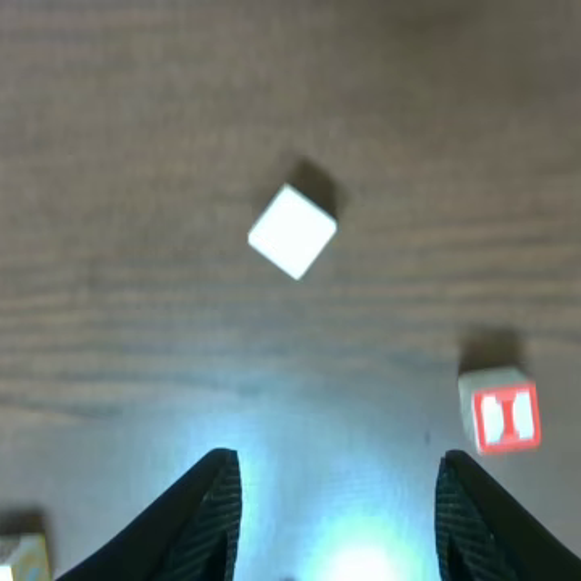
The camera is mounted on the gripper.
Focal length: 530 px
The block at (x=294, y=226) width?
A) 0.012 m B) 0.031 m C) 0.019 m D) 0.008 m
Answer: B
what is distance of the cube at (x=496, y=389) to the camera
A) 0.244 m B) 0.124 m C) 0.063 m D) 0.480 m
Answer: A
Please report the distance between the lens and the block at (x=294, y=226).
A) 0.133 m B) 0.235 m C) 0.417 m
Answer: B
